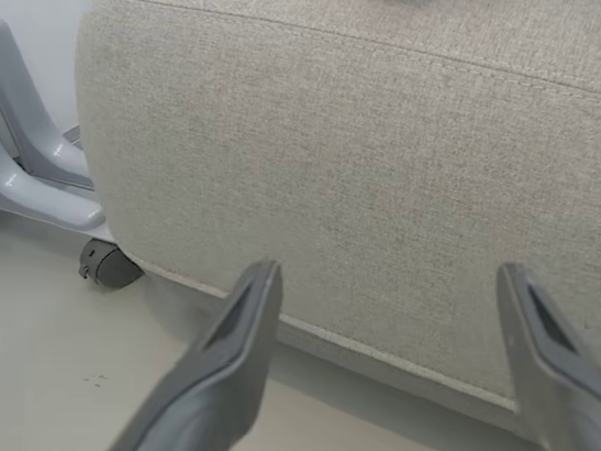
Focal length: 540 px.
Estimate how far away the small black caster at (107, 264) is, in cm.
54.9
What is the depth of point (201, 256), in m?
0.405
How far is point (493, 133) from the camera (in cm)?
27.0
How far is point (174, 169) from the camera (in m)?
0.361
